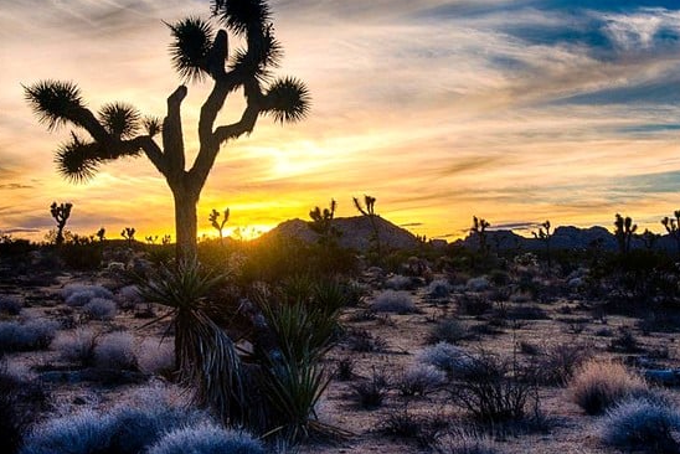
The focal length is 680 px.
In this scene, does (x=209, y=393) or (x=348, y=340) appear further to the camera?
(x=348, y=340)

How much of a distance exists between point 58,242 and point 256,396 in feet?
171

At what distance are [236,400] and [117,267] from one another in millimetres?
26851

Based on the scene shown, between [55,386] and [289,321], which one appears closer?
[289,321]

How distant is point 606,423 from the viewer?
7.48 meters

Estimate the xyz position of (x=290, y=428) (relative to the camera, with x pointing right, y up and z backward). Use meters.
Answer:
(-0.50, -2.10, -7.25)

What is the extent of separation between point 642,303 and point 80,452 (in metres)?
20.1

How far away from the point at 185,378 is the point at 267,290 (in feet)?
8.38

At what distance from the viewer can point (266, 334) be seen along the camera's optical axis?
7.56 m

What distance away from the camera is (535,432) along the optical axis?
26.0 ft

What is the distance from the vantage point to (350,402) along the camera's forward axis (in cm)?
991

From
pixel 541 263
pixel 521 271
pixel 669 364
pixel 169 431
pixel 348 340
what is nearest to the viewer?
pixel 169 431

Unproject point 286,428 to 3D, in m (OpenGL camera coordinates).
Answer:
(-0.56, -2.11, -7.29)

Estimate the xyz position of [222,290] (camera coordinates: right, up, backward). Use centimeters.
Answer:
(-135, -74, -806)

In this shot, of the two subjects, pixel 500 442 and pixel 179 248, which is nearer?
pixel 500 442

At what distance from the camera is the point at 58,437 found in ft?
23.2

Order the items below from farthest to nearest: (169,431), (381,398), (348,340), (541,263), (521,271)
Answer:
(541,263)
(521,271)
(348,340)
(381,398)
(169,431)

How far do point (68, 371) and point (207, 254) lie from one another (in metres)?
14.1

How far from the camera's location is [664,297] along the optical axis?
2392 cm

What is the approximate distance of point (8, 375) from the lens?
10030 mm

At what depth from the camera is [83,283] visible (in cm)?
3086

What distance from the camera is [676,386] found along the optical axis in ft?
33.9

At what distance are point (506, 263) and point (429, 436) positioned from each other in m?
39.6
